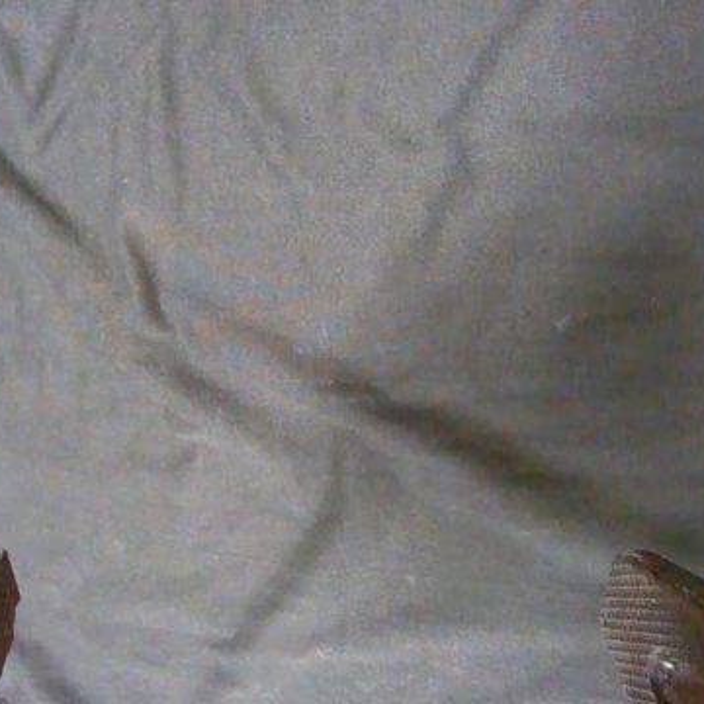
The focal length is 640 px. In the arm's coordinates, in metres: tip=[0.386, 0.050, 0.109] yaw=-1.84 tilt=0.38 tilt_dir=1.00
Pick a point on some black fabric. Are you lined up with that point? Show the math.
Black fabric: pixel (325, 311)
Where the gripper would land: (444, 353)
Error right in the image ~ -0.040 m
Error up in the image ~ 0.009 m
Image right, in the arm's axes = (cos(yaw), sin(yaw)) = (cos(-1.84), sin(-1.84)) = (-0.266, -0.964)
Image up, in the arm's axes = (-sin(yaw), cos(yaw)) = (0.964, -0.266)
Move = error right * image right + error up * image up = -0.040 * (-0.266, -0.964) + 0.009 * (0.964, -0.266) = (0.019, 0.036) m
Goal = tip + move = (0.386, 0.050) + (0.019, 0.036) = (0.405, 0.086) m
Length of the move = sqrt(0.019**2 + 0.036**2) = 0.041 m
Lined up (within 0.02 m)? 0.041 >= 0.02, so no
